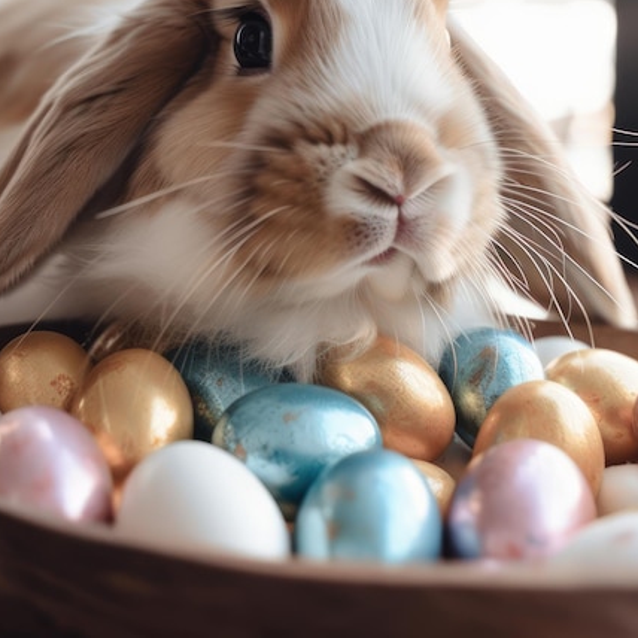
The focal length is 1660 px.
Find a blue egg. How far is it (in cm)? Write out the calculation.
Location: (294, 436)
Opposite edges: (213, 443), (377, 427)
Apparent size = sqrt((377 - 213)**2 + (443 - 427)**2) = 165 px
Physical size ~ 4.9 cm
Depth = focal length * physical size / apparent size = 1660 * 4.9 / 165 = 49.3 cm
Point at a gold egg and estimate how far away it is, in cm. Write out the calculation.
Location: (397, 395)
Opposite edges: (331, 352), (450, 440)
Apparent size = sqrt((450 - 331)**2 + (440 - 352)**2) = 148 px
Physical size ~ 4.9 cm
Depth = focal length * physical size / apparent size = 1660 * 4.9 / 148 = 55.0 cm
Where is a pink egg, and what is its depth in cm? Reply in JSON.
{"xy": [43, 464], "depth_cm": 45.1}
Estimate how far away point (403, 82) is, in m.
0.553
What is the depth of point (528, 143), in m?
0.630
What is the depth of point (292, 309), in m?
0.565
